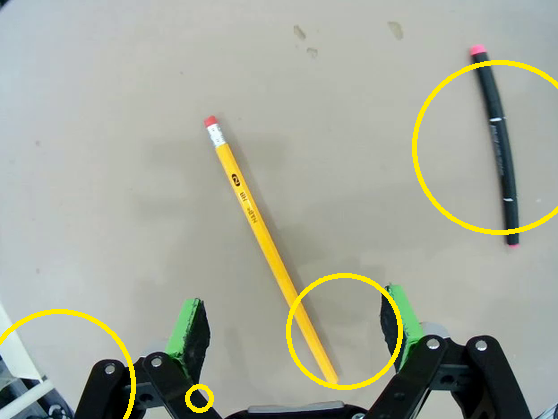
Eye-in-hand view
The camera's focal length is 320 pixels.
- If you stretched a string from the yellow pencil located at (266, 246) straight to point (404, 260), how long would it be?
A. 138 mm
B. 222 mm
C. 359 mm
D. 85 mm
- D
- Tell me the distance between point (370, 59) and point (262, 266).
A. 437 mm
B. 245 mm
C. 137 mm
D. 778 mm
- C
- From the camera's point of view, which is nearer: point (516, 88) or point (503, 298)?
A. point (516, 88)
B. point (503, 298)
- A
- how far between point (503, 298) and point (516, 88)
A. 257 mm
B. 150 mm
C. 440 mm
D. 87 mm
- B
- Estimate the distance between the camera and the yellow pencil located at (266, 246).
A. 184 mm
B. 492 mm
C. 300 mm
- A
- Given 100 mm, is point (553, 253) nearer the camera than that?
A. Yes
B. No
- B
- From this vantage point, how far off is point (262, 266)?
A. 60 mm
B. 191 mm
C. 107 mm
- B
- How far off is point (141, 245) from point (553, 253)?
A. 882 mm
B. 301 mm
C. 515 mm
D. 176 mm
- B
